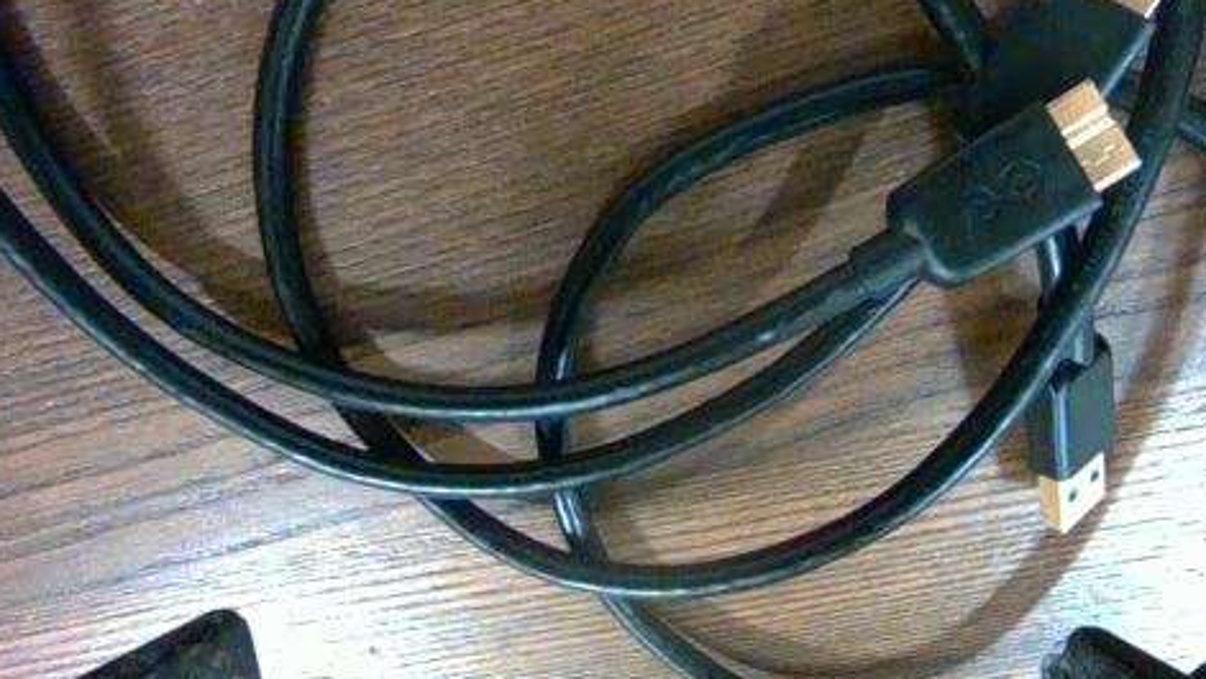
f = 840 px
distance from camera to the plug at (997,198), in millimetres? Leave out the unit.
100
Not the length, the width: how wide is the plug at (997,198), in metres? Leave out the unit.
0.015
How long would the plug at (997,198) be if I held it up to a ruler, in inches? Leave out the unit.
1.0
